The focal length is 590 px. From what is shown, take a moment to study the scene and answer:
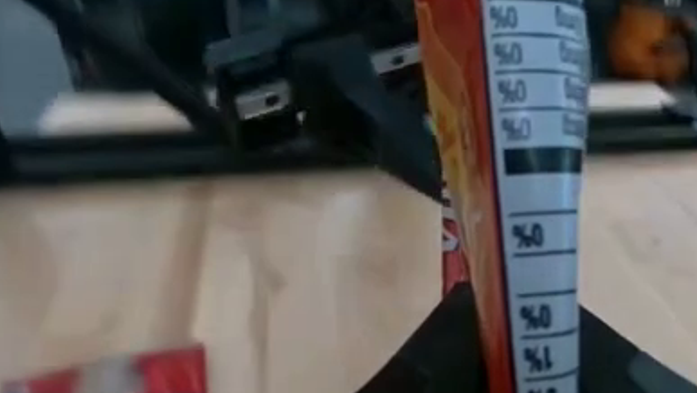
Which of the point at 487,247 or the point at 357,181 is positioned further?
the point at 357,181

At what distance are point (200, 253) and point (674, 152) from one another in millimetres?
481

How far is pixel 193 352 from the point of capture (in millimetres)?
361

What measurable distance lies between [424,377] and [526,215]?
22mm

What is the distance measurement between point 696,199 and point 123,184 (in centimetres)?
51.8

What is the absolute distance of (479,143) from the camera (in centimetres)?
6.5

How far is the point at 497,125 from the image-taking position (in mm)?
64

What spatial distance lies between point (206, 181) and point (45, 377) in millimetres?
234

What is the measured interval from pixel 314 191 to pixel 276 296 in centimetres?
13.6

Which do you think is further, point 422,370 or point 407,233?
point 407,233

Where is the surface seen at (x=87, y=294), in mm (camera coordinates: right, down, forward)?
(-174, 67, 424)

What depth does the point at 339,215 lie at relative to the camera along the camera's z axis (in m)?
0.50

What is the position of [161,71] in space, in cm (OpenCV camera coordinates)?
(-15.0, -10.2, 50.5)

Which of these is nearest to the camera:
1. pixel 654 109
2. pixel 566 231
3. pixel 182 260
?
pixel 566 231

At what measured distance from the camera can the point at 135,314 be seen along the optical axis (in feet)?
1.33

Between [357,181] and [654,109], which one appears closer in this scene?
[357,181]

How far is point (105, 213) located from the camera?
1.670 ft

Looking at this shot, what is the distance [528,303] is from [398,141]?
0.17 meters

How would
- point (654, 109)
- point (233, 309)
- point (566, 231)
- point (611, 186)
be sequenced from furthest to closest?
point (654, 109), point (611, 186), point (233, 309), point (566, 231)

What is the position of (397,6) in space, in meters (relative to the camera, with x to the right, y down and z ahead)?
(0.022, -0.084, 0.260)

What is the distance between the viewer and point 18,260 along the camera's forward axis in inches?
18.07

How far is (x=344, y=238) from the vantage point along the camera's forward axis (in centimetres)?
47.1

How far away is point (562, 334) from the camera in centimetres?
6.3
